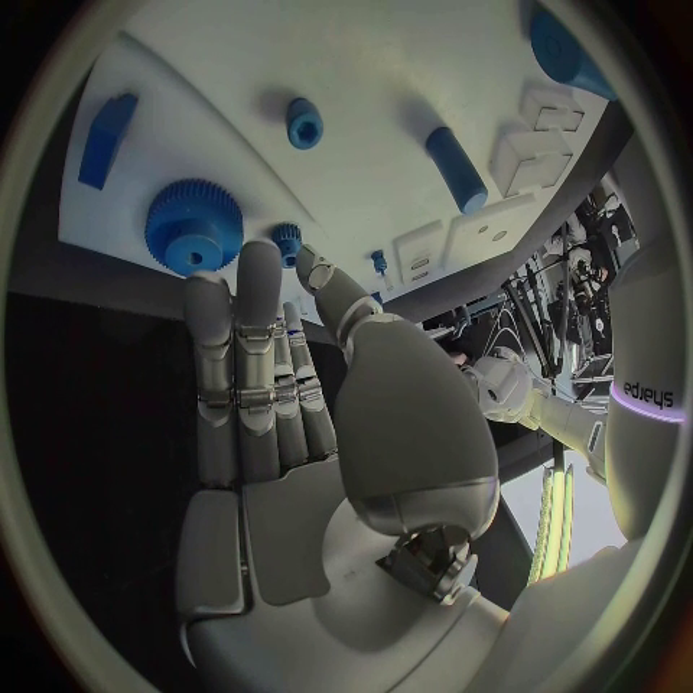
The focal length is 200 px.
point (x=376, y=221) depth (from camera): 5.8 in
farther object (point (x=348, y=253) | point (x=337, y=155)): point (x=348, y=253)
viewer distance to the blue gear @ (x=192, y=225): 2.9 in
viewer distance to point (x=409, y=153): 3.3 in
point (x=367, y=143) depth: 3.0 in
